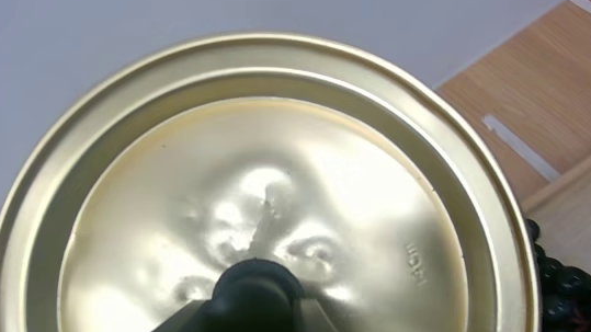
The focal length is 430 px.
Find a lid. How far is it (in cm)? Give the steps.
Pixel: (290, 150)
Edges: (6, 206), (531, 257)
Span in the image = sqrt((531 - 6)^2 + (257 - 206)^2) = 527 px
Physical span ≈ 18.0 cm
Depth = focal length * physical span / span in the image = 430 * 18.0 / 527 = 14.7 cm
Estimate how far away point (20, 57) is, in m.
0.201
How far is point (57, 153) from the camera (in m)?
0.151
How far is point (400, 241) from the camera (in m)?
0.152
